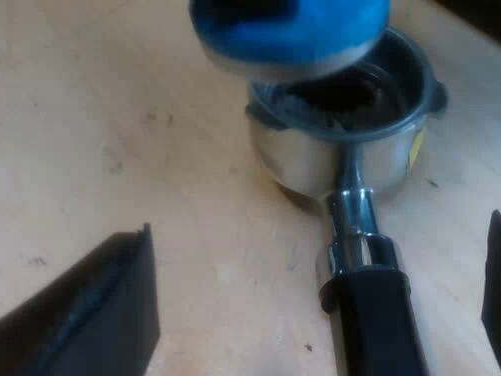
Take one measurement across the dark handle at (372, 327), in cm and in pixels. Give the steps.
True size ≈ 2.2 cm
Endpoints: (333, 336), (413, 318)
Size in the image = √((413 - 333)² + (336 - 318)²) = 82 px
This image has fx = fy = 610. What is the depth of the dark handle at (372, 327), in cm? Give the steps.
Distance = focal length · true size / size in the image = 610 · 2.2 / 82 = 16.4 cm
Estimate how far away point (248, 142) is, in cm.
22.3
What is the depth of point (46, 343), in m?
0.07
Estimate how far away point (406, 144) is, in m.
0.19
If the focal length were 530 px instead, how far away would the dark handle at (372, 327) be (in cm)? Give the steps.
Distance = focal length · true size / size in the image = 530 · 2.2 / 82 = 14.2 cm
